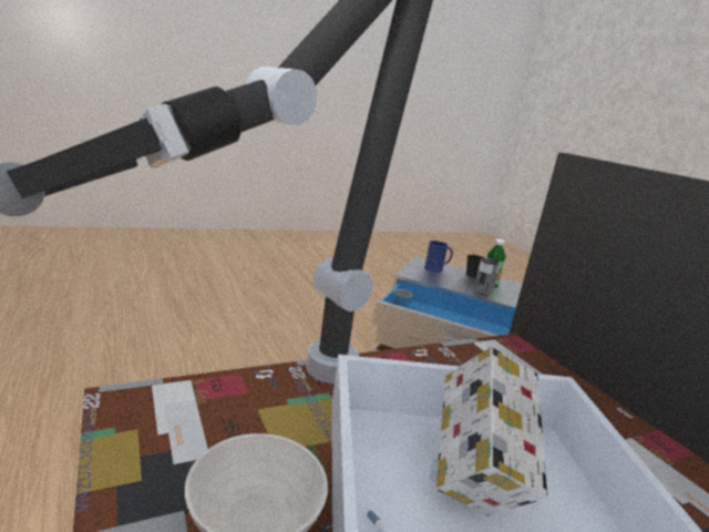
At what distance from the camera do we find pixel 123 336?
210.9cm

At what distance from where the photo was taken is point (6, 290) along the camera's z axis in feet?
7.718

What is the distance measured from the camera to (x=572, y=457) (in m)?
0.583

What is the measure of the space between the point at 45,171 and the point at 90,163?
0.031 metres

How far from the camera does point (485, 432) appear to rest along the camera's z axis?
1.463ft

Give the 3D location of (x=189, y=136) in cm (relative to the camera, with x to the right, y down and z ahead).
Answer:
(-15.0, -11.8, 42.5)

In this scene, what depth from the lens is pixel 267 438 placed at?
18.85 inches

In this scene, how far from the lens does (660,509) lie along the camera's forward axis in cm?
44.1

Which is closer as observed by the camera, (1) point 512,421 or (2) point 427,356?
(1) point 512,421

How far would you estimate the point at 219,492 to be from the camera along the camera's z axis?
44.7 centimetres

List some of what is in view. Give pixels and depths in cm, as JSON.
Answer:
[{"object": "ball", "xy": [7, 192], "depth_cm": 34.4}, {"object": "box", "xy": [492, 435], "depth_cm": 43.8}, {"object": "bowl", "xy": [256, 486], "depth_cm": 46.8}]

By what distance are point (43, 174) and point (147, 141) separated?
81 millimetres

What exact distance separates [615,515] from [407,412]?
0.240 meters

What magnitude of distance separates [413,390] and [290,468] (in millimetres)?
196

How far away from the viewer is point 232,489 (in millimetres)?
457

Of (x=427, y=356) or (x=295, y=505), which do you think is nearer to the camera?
(x=295, y=505)

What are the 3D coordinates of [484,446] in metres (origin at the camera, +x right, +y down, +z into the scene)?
(0.118, 0.164, 0.438)

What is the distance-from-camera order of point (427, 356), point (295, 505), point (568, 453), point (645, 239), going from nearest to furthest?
point (295, 505), point (568, 453), point (645, 239), point (427, 356)
